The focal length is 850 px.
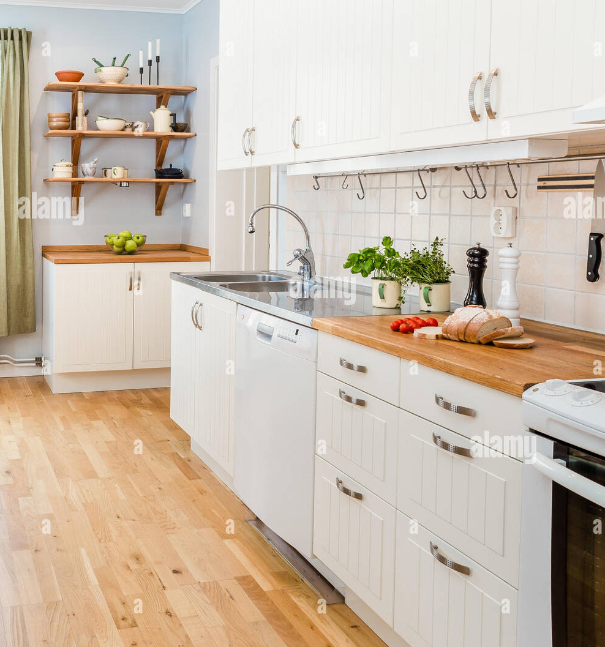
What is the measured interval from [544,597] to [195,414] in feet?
8.32

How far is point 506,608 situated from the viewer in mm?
1758

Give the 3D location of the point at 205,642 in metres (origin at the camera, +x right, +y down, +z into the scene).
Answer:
(-0.27, 0.89, 2.39)

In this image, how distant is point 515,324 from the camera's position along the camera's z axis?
2.35m

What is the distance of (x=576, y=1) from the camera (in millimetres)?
1834

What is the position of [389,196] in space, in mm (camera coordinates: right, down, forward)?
(344, -499, 3333)

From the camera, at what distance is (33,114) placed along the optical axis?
19.3 ft

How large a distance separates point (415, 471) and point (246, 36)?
2.48 metres

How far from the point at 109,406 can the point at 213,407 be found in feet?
5.70

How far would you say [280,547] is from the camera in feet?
9.99

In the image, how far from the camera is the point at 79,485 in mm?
3749

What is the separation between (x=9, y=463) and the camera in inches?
160

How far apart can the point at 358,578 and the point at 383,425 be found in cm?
49

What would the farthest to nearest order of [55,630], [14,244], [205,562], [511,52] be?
[14,244] > [205,562] > [55,630] > [511,52]

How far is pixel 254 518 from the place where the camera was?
11.0 ft

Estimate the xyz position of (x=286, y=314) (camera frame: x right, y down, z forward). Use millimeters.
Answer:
(-54, -29, 2838)

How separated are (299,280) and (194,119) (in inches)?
110

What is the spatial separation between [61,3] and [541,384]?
5.21 m

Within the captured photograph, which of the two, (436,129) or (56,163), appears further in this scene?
(56,163)

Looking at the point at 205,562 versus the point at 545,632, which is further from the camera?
the point at 205,562

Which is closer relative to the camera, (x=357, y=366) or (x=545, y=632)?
(x=545, y=632)

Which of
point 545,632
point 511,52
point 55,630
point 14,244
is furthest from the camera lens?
point 14,244

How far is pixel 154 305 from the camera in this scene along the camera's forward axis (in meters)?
5.61
